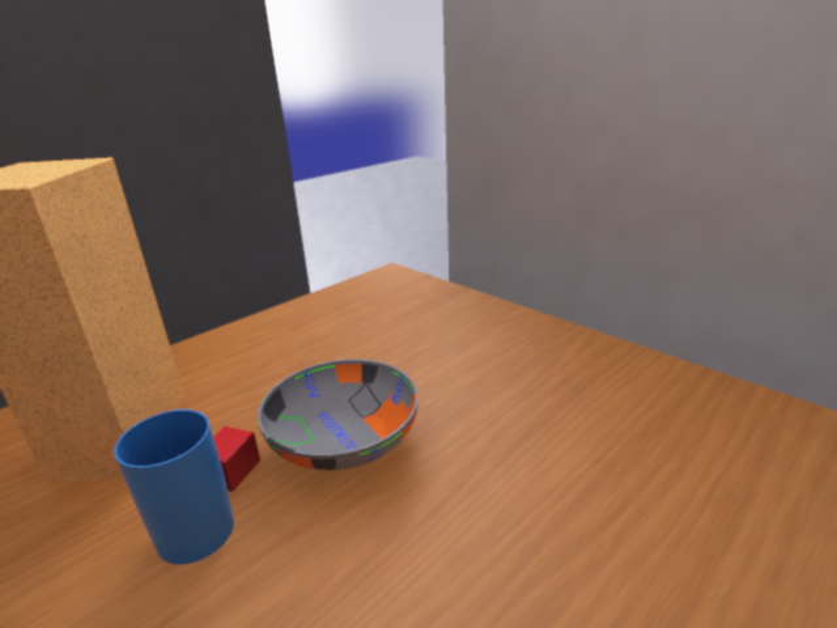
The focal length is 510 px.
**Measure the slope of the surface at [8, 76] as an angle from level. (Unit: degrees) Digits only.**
90

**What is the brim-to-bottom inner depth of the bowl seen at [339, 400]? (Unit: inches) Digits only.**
1.3

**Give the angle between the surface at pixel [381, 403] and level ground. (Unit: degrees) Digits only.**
34

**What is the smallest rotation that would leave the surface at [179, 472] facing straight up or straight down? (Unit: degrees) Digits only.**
90

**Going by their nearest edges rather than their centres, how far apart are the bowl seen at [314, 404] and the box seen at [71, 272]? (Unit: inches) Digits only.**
3.6

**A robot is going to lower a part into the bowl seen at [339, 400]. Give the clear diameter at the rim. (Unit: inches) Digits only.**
4.7

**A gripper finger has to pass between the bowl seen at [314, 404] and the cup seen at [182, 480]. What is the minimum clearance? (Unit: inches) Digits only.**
1.5

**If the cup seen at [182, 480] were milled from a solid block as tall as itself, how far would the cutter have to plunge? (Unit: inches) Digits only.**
3.0

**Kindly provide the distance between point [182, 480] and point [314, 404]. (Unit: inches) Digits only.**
6.2

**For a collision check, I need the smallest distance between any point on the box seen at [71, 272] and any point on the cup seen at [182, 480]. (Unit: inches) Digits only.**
2.2

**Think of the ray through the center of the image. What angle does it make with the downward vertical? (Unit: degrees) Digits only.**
64

